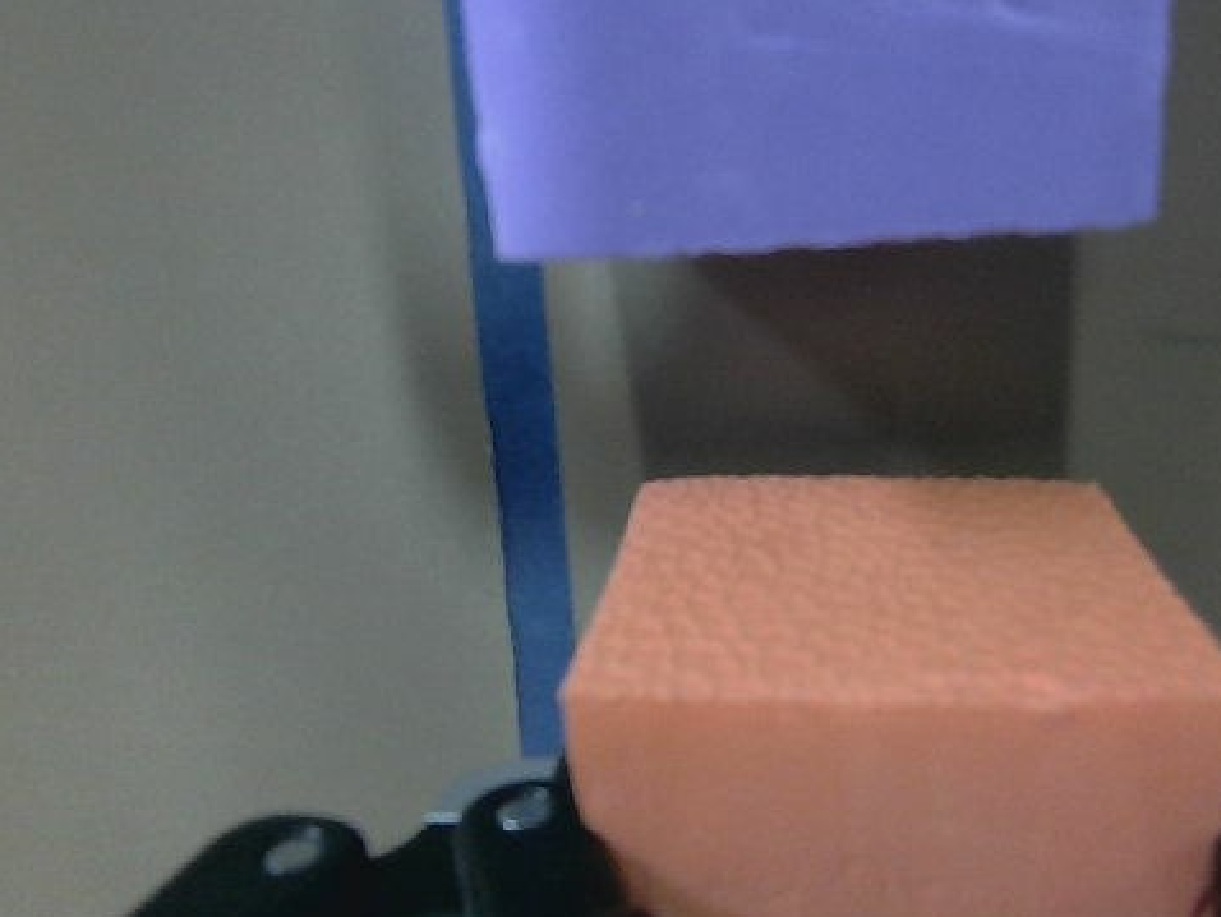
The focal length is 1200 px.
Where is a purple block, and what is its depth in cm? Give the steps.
Location: (808, 19)
Edges: (461, 25), (1168, 25)
Apparent size = 1168 - 461 = 707 px
Real size ≈ 5.7 cm
Distance = focal length · real size / apparent size = 1200 · 5.7 / 707 = 9.7 cm
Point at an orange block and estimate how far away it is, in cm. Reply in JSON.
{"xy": [910, 706], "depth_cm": 9.5}
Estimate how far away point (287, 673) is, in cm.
18.3
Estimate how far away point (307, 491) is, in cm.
17.5
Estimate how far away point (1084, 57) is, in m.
0.10
